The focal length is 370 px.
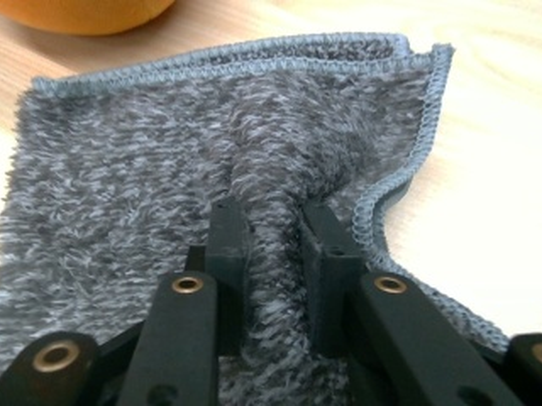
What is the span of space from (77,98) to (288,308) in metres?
0.117

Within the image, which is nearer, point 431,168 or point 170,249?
point 170,249

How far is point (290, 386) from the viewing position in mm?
79

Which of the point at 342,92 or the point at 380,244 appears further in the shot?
the point at 342,92

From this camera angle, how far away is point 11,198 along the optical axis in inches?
4.44

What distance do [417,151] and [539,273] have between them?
0.052 metres

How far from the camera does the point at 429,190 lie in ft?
0.434

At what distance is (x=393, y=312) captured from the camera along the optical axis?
6.5 cm

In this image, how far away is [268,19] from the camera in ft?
0.576

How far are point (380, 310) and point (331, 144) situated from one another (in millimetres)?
61

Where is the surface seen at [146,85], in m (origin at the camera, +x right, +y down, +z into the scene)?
(-0.050, -0.047, 0.142)

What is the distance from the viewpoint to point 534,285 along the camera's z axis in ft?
0.388

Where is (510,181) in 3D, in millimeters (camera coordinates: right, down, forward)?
(83, -7, 136)

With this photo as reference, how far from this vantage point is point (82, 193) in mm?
111

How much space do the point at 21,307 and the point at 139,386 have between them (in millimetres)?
62

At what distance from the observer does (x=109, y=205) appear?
108mm

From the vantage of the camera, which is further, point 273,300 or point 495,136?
point 495,136

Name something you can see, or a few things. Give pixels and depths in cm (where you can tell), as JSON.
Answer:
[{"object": "orange plush toy", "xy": [82, 14]}, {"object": "grey fluffy cloth", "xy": [158, 178], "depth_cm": 11.4}]
